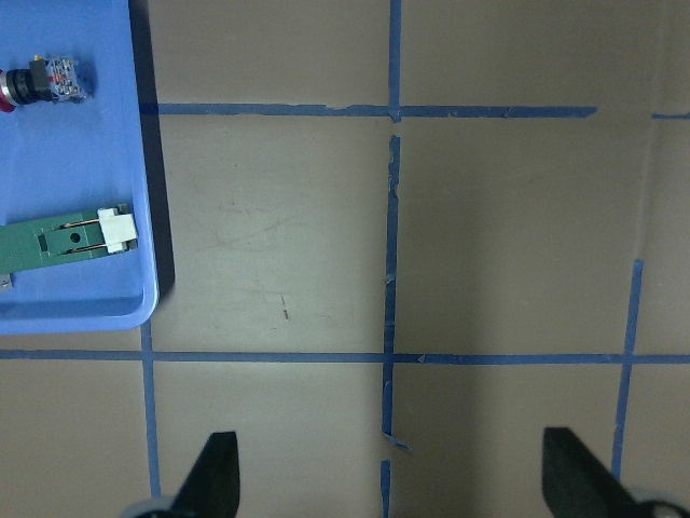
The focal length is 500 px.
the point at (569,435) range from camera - 14 centimeters
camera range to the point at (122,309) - 47 centimeters
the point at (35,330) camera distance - 47 centimeters
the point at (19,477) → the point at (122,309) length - 23 centimeters
